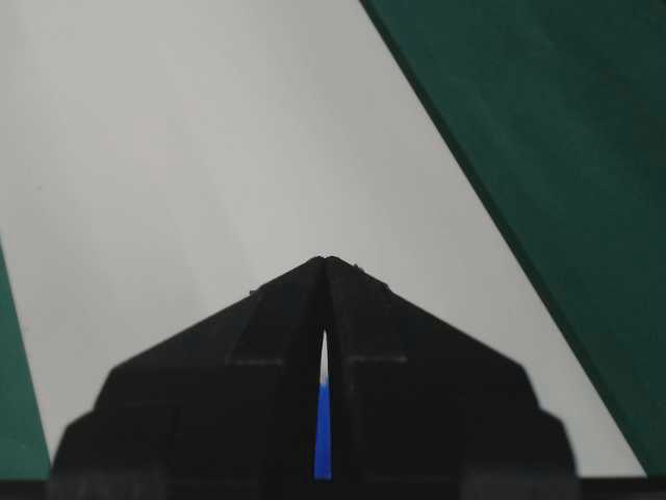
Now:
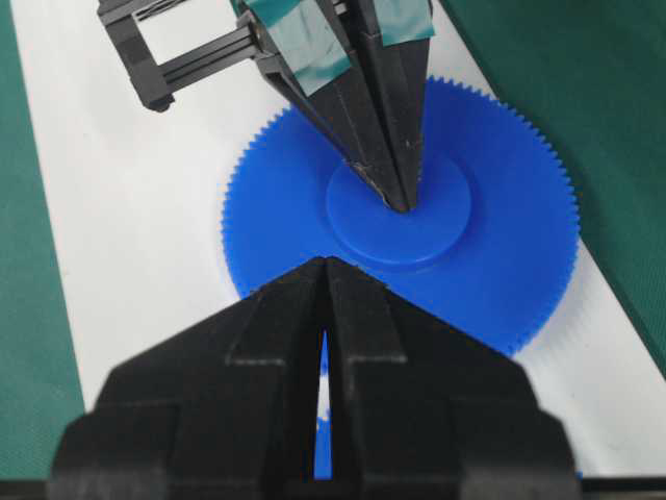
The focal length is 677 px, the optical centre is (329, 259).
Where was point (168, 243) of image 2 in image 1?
[132, 297]
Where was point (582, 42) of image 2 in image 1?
[523, 81]
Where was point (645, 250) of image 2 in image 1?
[589, 283]
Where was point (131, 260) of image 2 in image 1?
[97, 316]
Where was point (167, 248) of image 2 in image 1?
[131, 302]
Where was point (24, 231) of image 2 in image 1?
out of view
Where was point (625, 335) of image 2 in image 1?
[573, 370]
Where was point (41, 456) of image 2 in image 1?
out of view
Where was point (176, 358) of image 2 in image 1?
on the gripper
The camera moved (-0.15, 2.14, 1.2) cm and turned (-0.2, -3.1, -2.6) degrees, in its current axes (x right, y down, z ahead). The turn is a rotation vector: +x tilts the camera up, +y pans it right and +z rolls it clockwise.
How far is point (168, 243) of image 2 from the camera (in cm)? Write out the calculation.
In image 1: (132, 297)
Lens distortion: small
Corrected for the turn = (132, 297) rotated by (0.2, 3.1, 2.6) degrees = (170, 286)
Disparity in y = 286 - 243 = 43 px
Pixels from centre = 286 - 259 = 27 px
Depth = (focal length * move down - pixels from centre * move ahead) / disparity = (677 * 2.14 - 27 * 1.2) / 43 = (1448.78 - 32.4) / 43 = 1416.38 / 43 = 32.9 cm
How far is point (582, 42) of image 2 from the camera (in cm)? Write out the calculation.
In image 1: (523, 81)
Lens distortion: small
Corrected for the turn = (523, 81) rotated by (0.2, 3.1, 2.6) degrees = (572, 85)
Disparity in y = 85 - 42 = 43 px
Pixels from centre = 85 - 259 = -174 px
Depth = (focal length * move down - pixels from centre * move ahead) / disparity = (677 * 2.14 - (-174) * 1.2) / 43 = (1448.78 - (-208.8)) / 43 = 1657.58 / 43 = 38.5 cm
